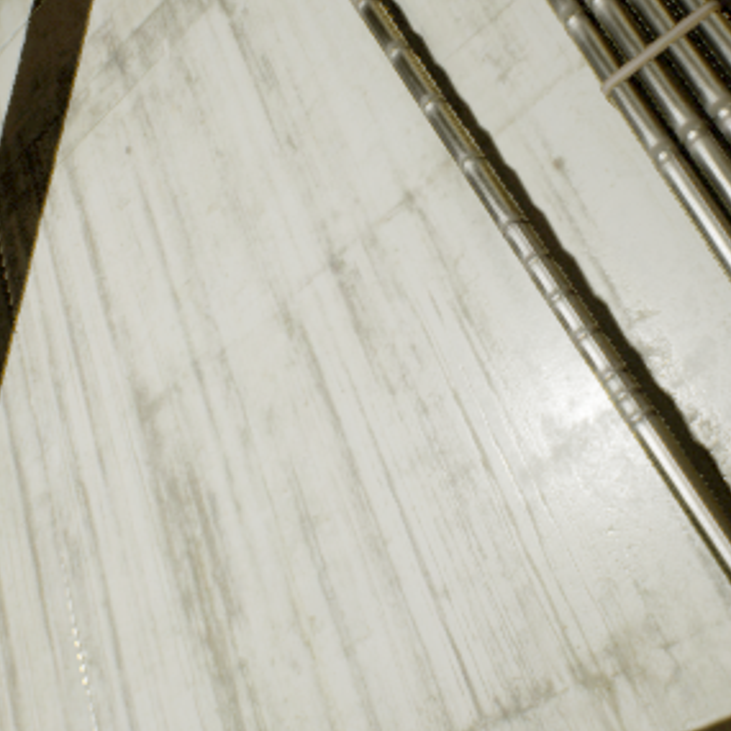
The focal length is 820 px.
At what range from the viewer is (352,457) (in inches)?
127

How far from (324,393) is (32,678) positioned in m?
2.21

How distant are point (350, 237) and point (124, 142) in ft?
5.43

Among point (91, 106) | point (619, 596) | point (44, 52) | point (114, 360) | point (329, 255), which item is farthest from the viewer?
point (44, 52)

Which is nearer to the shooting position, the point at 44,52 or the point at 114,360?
the point at 114,360

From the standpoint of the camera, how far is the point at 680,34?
2.32m

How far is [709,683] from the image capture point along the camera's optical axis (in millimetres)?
2400

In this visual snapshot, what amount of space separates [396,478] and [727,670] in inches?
48.9

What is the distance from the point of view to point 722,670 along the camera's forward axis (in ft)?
7.80

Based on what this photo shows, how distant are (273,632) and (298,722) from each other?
0.33 meters

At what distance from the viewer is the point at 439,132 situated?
2877 millimetres

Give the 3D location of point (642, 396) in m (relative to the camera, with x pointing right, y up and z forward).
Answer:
(0.83, -0.08, 2.42)

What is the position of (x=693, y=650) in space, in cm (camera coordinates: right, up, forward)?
(95, -80, 243)

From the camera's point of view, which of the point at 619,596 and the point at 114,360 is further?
the point at 114,360

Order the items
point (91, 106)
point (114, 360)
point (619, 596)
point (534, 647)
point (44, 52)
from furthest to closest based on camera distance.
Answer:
point (44, 52) → point (91, 106) → point (114, 360) → point (534, 647) → point (619, 596)

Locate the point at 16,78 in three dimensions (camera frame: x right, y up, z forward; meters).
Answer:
(-2.08, 1.76, 4.96)

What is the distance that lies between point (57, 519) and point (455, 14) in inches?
121

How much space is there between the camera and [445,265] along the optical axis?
301 cm

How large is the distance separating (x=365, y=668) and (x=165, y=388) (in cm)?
155

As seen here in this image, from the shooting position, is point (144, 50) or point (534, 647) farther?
point (144, 50)

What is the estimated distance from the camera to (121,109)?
169 inches

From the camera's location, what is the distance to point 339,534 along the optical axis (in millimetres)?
3252

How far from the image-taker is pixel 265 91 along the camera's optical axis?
3648 millimetres
